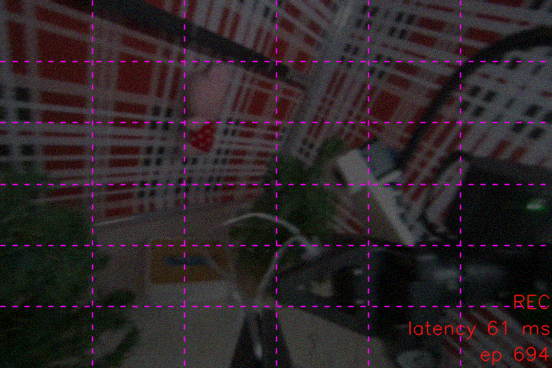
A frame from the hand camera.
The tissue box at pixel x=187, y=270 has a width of 14 cm.
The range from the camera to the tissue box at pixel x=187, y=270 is 49 cm.
